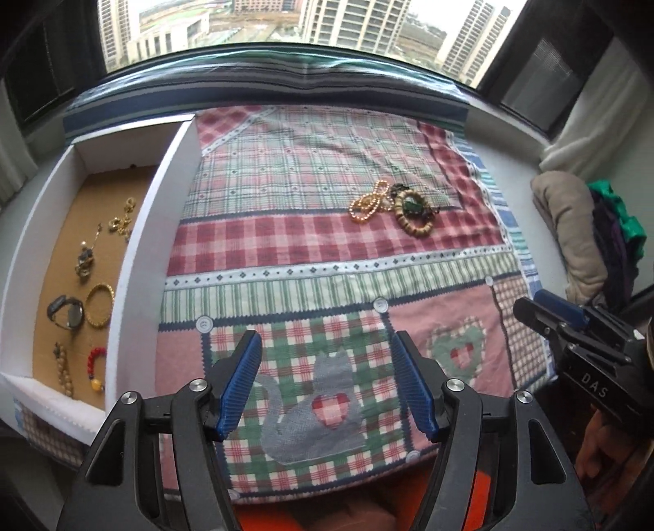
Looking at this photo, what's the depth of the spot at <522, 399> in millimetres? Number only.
60
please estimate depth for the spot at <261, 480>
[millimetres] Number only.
221
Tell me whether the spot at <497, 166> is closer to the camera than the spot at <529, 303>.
no
